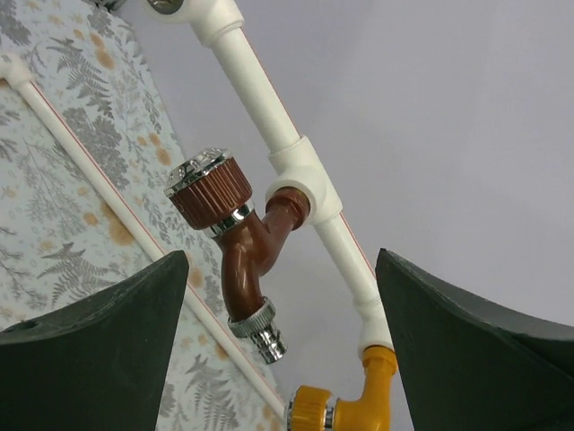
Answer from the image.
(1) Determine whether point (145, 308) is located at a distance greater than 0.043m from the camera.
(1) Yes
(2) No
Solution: (1) Yes
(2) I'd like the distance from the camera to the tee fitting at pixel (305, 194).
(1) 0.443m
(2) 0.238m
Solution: (2) 0.238m
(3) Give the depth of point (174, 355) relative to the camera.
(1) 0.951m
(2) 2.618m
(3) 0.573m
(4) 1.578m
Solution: (3) 0.573m
